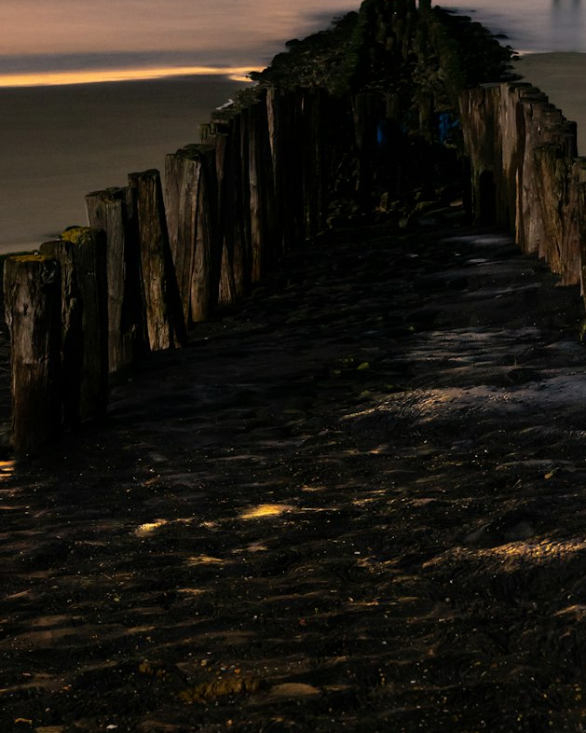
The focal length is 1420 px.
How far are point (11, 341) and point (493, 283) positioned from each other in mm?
3250

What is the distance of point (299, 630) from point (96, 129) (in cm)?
1345

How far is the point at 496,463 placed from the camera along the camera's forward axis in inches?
211

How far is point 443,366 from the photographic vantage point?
6890 mm

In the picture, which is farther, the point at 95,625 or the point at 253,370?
the point at 253,370

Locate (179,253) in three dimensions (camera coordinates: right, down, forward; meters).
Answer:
(-0.67, -0.67, 8.48)

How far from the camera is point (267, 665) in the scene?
3.80 meters

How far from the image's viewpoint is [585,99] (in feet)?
57.4

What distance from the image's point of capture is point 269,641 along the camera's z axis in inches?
156

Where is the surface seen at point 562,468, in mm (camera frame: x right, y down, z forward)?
(978, 371, 5138)

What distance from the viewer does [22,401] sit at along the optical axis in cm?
632

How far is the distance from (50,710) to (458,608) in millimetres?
1164

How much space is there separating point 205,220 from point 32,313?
7.90 feet

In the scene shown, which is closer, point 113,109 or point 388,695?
point 388,695

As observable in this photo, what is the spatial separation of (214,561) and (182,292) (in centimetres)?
414

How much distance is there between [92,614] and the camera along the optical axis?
4325mm

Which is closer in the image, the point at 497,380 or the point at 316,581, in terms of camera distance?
the point at 316,581

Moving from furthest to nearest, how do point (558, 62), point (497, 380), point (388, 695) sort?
1. point (558, 62)
2. point (497, 380)
3. point (388, 695)

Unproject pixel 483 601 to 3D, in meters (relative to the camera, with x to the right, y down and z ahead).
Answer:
(0.54, 0.67, 4.07)

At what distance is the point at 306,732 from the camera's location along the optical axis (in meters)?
3.38

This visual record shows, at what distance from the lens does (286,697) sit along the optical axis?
3.58 m

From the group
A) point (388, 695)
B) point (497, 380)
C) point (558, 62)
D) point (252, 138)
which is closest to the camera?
point (388, 695)

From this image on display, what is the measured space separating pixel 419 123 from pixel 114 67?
12.2 meters
